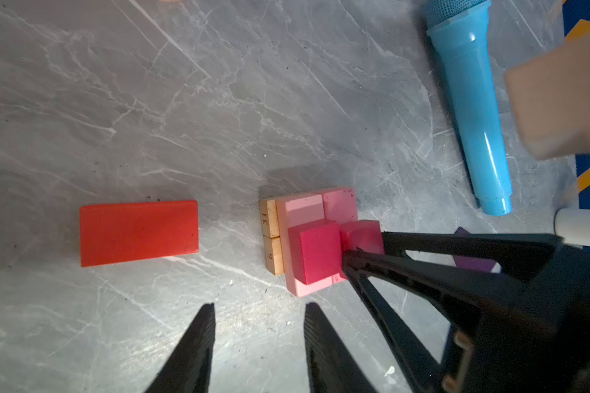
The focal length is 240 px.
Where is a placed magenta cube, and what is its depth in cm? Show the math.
Location: (316, 238)
Endpoints: (291, 254), (340, 248)
Apparent size = √((340 - 291)² + (254 - 248)²) = 49 px
Real size ≈ 3.1 cm
Distance = focal length · real size / apparent size = 240 · 3.1 / 49 = 15.2 cm
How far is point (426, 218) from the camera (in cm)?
25.4
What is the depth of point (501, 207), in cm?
26.7
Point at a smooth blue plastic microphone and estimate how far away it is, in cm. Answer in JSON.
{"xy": [457, 8], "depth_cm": 22.3}
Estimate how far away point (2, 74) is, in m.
0.13
